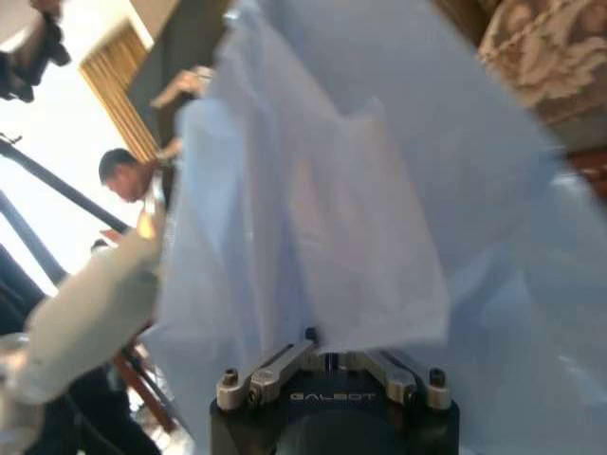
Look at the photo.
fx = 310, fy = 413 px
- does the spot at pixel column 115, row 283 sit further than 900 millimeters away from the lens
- No.
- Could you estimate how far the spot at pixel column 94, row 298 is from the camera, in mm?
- Close to 401 millimeters.
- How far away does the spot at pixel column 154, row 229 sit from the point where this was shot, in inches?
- Depth: 15.1 inches.
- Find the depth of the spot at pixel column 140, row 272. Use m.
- Roughly 0.400 meters.
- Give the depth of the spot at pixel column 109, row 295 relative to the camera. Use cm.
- That's 40.2 centimeters.
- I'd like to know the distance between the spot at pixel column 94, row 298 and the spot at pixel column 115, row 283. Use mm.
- They're about 31 millimeters apart.
